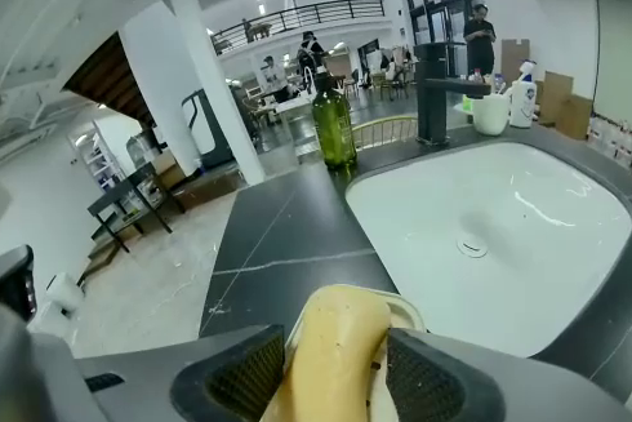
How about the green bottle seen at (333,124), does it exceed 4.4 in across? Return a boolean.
False

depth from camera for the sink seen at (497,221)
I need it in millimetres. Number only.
171

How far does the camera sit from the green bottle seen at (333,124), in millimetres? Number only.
280

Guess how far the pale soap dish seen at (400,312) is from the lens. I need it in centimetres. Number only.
11.0

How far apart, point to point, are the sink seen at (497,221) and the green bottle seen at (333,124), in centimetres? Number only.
25.7

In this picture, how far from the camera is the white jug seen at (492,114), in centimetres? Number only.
29.3

